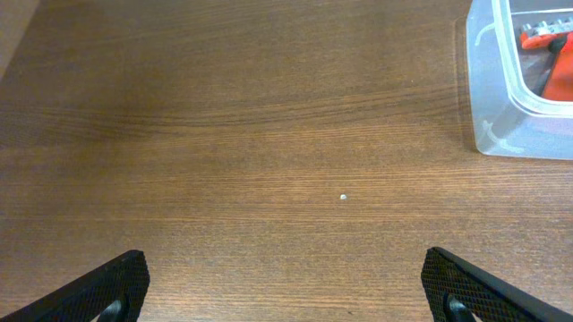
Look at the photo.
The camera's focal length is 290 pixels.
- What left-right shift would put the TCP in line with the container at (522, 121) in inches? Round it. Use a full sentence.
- To line the gripper up with the container, it needs to move 6 inches to the right.
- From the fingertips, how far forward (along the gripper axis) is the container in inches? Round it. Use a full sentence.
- The forward distance from the fingertips along the tool axis to the container is 4 inches.
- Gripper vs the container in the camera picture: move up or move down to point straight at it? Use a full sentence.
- Per the wrist feed, pointing the jaws at the container needs a move up.
